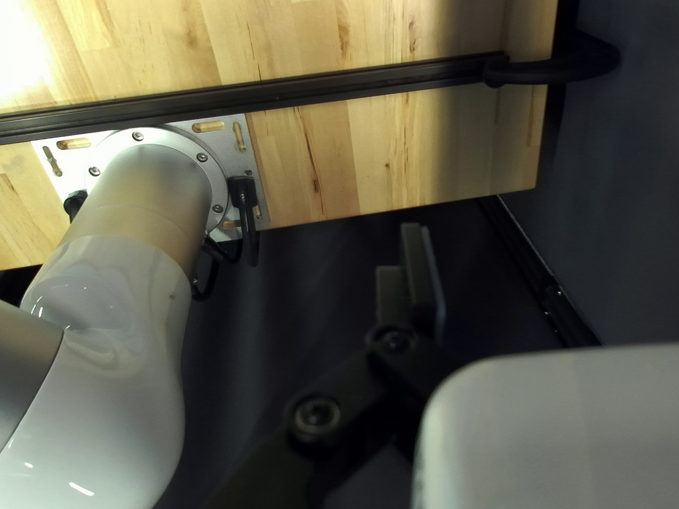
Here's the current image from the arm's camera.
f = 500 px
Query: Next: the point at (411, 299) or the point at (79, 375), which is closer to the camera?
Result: the point at (411, 299)
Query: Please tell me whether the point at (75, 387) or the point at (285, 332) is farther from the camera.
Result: The point at (285, 332) lies farther out.
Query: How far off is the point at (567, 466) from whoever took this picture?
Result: Estimated at 6.2 cm.
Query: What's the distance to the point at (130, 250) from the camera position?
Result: It's about 32.7 cm away.
